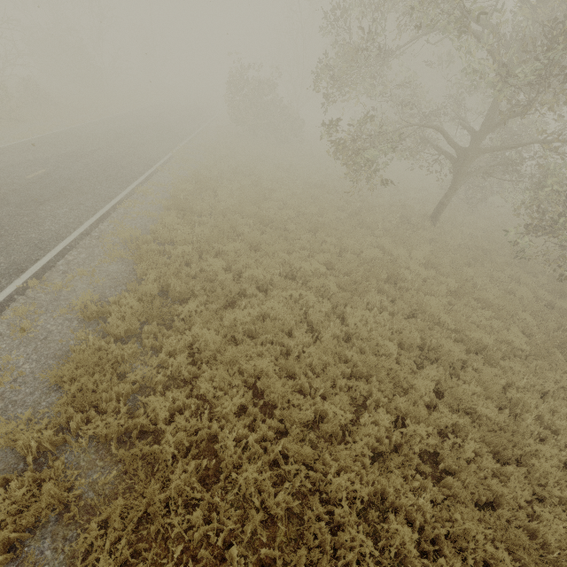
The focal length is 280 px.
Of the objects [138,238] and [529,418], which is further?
[138,238]

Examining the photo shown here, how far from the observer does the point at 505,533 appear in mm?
4320

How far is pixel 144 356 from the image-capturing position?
19.4ft

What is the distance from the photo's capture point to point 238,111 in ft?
74.9

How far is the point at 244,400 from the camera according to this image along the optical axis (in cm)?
516

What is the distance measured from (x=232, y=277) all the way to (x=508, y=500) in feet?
24.3

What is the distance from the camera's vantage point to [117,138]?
1806 cm

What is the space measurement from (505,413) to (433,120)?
1448 centimetres

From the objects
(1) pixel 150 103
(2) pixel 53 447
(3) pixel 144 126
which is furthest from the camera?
(1) pixel 150 103

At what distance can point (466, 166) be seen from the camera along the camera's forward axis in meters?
12.7

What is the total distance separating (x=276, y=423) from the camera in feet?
16.9

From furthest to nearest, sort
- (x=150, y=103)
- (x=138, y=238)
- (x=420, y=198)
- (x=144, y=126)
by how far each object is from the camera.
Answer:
(x=150, y=103) > (x=144, y=126) > (x=420, y=198) > (x=138, y=238)

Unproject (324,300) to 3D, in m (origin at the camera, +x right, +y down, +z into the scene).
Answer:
(1.16, 0.49, 7.98)

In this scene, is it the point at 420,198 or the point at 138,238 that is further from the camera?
the point at 420,198

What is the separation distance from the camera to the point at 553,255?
13078 mm

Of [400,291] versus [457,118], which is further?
[457,118]

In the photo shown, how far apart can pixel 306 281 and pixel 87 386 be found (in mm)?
6180

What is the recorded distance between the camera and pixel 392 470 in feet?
16.3

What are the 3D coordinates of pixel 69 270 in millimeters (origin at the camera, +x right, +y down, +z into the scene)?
(-5852, -351, 7754)

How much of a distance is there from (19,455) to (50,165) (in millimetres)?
13374

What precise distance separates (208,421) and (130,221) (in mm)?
8217

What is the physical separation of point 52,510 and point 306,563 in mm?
3525
